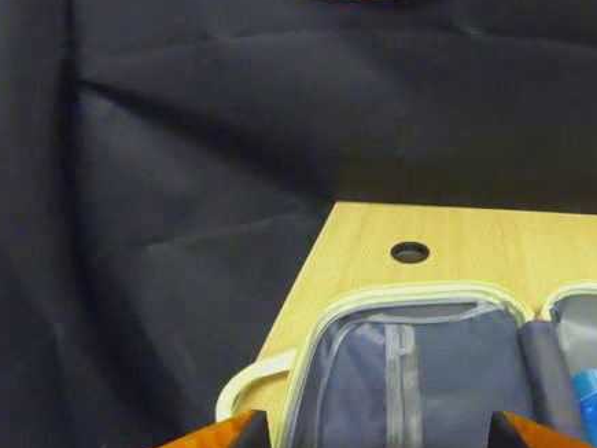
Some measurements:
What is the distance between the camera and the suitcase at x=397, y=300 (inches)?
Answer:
16.9 inches
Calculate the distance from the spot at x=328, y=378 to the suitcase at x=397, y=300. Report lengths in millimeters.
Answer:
119 millimeters
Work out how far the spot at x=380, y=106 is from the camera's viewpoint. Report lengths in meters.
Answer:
0.583 meters
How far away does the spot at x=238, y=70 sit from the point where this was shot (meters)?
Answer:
0.595 meters
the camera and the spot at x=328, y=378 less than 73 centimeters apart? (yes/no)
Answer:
Yes
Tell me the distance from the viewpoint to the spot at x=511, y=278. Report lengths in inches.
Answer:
20.5 inches
